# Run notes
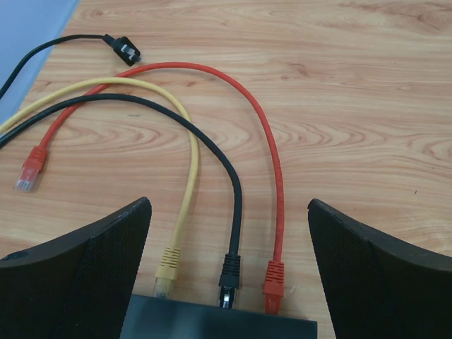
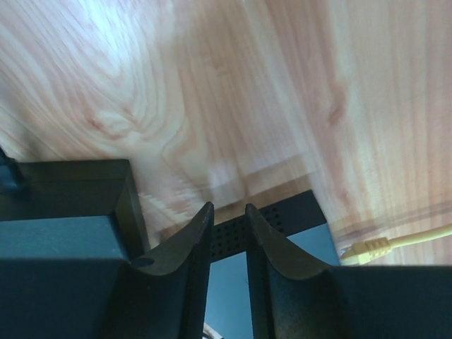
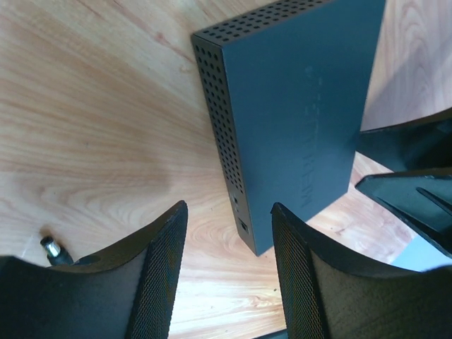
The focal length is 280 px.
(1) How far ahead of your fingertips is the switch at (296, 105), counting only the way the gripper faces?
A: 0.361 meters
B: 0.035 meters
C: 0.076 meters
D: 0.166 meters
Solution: B: 0.035 meters
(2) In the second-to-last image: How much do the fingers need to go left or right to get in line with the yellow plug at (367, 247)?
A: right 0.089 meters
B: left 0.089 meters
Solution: A: right 0.089 meters
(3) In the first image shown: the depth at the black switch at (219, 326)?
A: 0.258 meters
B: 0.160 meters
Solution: B: 0.160 meters
